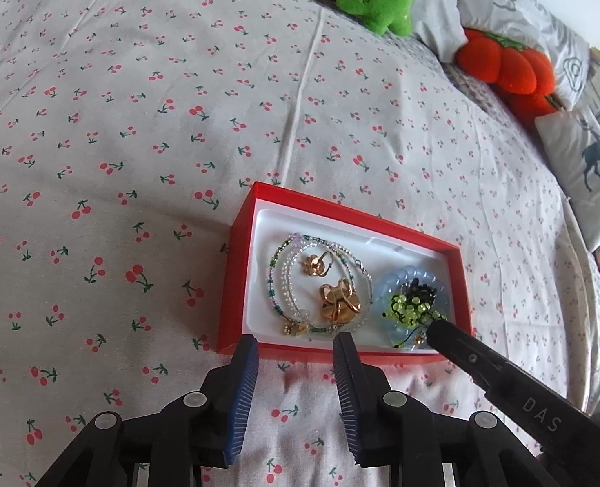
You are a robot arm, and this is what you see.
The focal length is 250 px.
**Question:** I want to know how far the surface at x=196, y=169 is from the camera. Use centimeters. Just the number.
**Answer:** 22.9

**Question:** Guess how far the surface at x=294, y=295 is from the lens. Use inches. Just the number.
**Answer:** 7.3

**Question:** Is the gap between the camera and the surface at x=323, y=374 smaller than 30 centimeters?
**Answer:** Yes.

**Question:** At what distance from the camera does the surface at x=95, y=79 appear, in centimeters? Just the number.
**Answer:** 22.0

